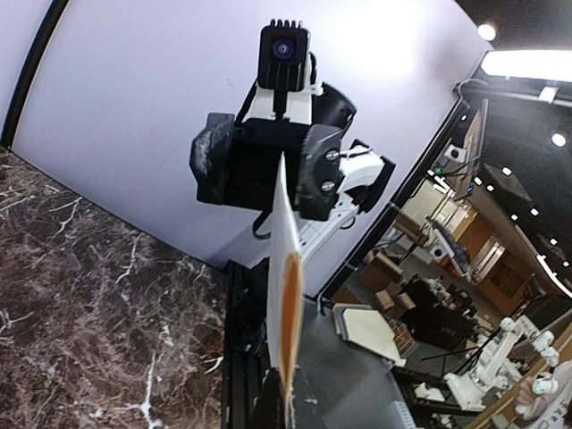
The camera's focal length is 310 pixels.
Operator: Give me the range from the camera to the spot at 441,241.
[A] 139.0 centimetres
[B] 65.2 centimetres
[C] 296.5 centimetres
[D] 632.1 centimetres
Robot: [B] 65.2 centimetres
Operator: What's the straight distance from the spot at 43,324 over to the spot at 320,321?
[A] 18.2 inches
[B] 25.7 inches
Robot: [B] 25.7 inches
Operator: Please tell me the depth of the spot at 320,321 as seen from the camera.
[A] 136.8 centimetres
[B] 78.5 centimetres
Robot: [B] 78.5 centimetres
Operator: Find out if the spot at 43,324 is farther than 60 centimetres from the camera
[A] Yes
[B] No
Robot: [B] No
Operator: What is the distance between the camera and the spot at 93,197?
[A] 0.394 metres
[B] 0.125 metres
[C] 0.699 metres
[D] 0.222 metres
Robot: [C] 0.699 metres
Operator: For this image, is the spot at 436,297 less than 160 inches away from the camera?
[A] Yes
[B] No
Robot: [A] Yes
